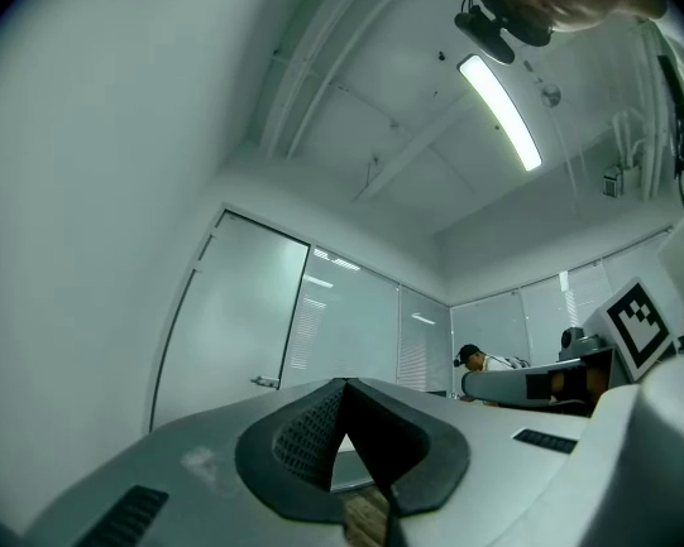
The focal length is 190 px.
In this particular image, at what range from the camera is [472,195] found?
261.8cm

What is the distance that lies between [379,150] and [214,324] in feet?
8.61

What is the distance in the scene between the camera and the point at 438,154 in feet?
7.05

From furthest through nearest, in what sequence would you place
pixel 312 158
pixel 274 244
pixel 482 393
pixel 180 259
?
pixel 312 158
pixel 274 244
pixel 180 259
pixel 482 393

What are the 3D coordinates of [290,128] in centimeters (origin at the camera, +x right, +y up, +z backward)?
(-61.7, 176.8, -197.9)

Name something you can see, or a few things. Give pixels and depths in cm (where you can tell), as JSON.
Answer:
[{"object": "frosted glass door", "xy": [230, 324]}, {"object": "small lever handle", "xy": [264, 382], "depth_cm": 130.3}]

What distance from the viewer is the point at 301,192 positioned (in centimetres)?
214.1

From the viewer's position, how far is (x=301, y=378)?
1.46 m

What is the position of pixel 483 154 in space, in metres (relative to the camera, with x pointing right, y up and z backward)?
(1.855, 1.596, -1.976)

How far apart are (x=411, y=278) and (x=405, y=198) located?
50.94 inches

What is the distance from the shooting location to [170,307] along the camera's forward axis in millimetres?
1095

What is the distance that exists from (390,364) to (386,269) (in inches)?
46.22

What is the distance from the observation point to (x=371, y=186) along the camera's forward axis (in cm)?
246.3

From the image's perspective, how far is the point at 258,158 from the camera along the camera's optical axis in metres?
1.98

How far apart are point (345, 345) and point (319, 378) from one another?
41.2 cm

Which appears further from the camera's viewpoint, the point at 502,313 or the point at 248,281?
the point at 502,313

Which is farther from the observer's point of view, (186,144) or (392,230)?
(392,230)

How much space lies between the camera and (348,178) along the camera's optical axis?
2.67 meters
